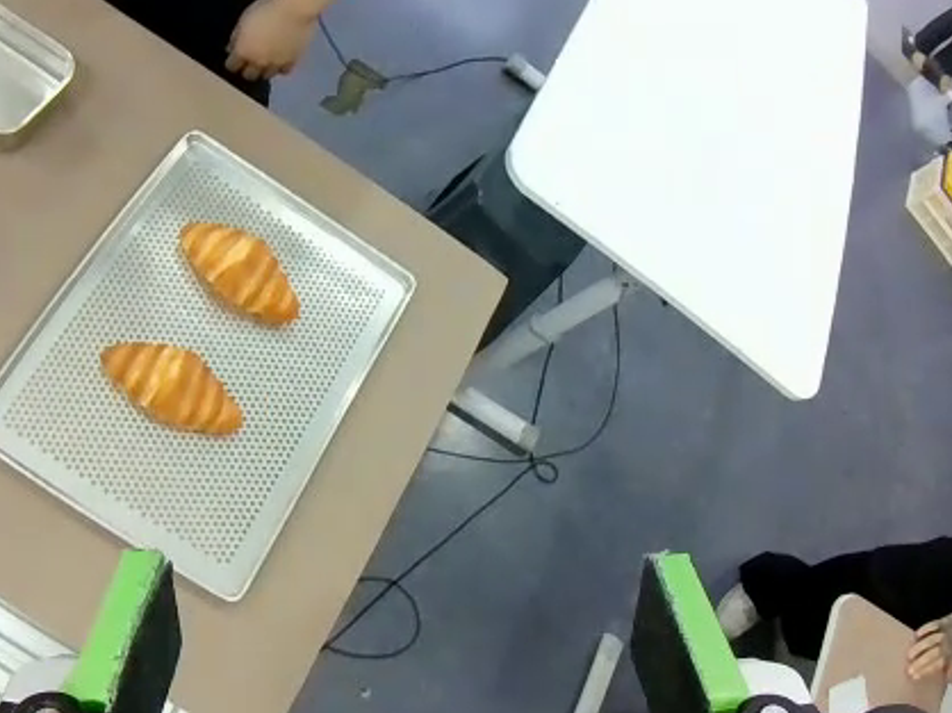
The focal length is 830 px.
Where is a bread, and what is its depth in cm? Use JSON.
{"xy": [169, 383], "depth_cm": 74.1}
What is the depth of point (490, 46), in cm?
229.6
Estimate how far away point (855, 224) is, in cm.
277.0
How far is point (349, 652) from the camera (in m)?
1.616
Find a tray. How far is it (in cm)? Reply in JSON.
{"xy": [210, 502], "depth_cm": 76.6}
